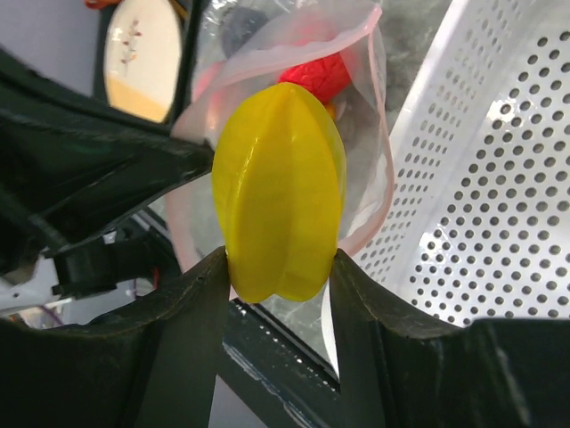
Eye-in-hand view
range to the spot at (552, 150): 242 millimetres.
range delta the spot at (354, 174) minus the spot at (125, 130): 186 millimetres.
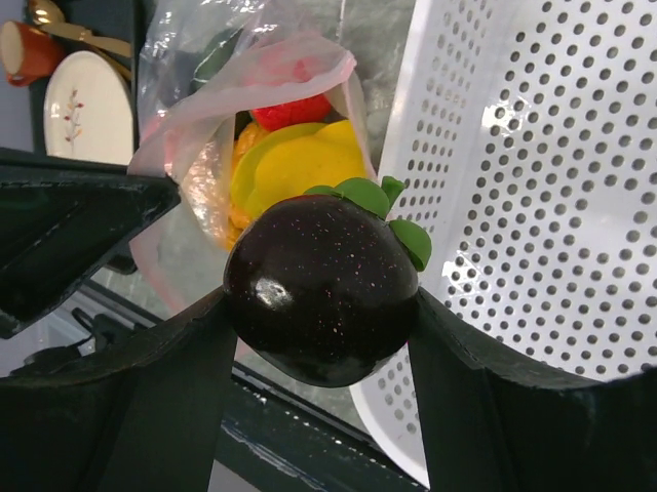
range to the spot at (604, 231): 250 millimetres.
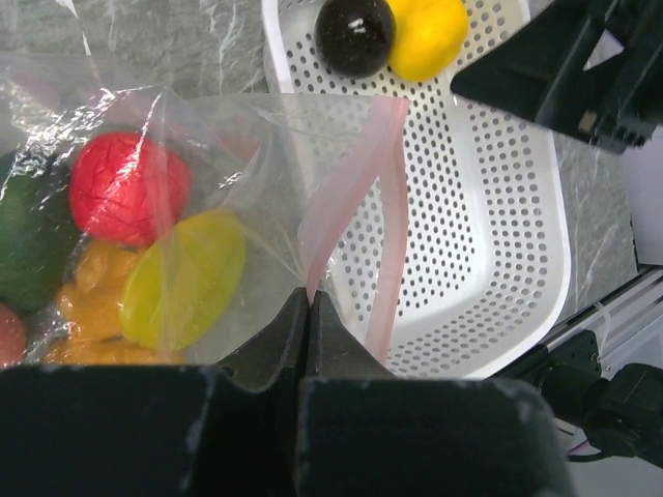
range to the spot at (655, 121): 225 millimetres.
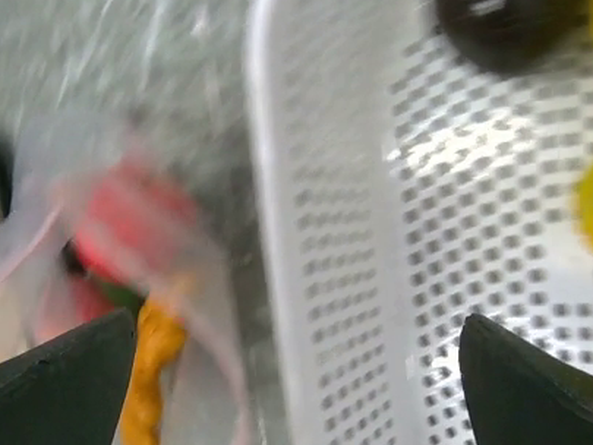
range to the spot at (299, 292): 280 millimetres.
